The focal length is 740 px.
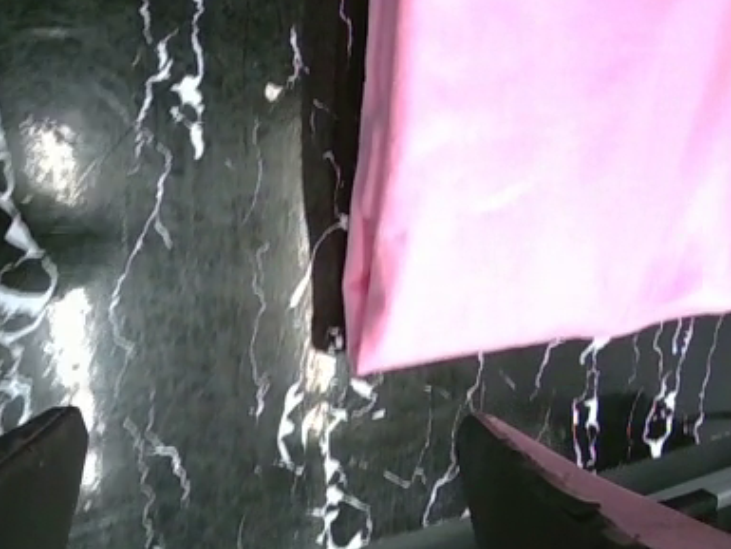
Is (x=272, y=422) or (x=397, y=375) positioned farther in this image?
(x=397, y=375)

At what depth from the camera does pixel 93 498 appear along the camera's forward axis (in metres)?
0.253

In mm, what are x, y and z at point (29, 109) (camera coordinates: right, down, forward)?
(-102, -50, 219)

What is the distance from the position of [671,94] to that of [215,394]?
23.1 cm

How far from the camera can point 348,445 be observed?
12.35 inches

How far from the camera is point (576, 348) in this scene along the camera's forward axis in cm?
38.1

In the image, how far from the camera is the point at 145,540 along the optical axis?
0.879 ft

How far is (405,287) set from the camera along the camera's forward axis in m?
0.277

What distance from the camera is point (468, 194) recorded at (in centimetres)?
28.0

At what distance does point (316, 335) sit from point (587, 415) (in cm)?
17.8

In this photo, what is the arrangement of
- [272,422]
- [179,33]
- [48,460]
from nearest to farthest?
[48,460] < [179,33] < [272,422]

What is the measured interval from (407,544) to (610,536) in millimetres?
280

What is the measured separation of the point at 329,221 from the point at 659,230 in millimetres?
161

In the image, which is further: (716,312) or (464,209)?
(716,312)

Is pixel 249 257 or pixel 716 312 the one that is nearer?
pixel 249 257

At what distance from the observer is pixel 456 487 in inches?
14.00

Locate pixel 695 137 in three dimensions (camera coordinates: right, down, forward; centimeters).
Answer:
(14.6, -6.0, 35.3)

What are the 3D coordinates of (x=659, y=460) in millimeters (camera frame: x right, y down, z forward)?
(171, 109, 445)

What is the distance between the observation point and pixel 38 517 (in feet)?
0.370

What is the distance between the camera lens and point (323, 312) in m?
0.293

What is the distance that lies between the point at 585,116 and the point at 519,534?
22.9cm

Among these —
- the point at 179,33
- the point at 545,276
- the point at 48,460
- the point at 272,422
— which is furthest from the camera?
the point at 545,276
